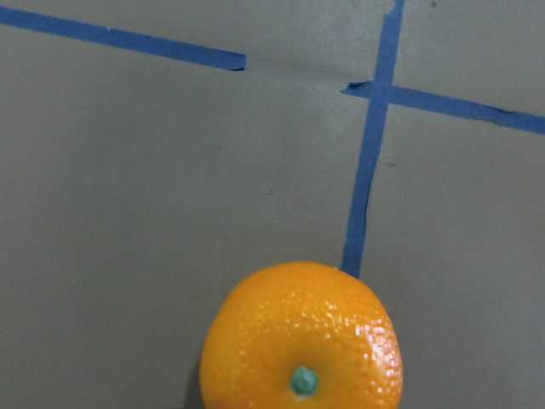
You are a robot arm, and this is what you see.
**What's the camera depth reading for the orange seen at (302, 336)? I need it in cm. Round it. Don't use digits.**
fifteen centimetres

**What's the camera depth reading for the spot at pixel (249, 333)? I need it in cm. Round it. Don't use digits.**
fifteen centimetres

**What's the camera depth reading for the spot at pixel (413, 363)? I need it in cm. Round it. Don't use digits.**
nineteen centimetres

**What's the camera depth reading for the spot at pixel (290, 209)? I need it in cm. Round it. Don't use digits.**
twenty centimetres

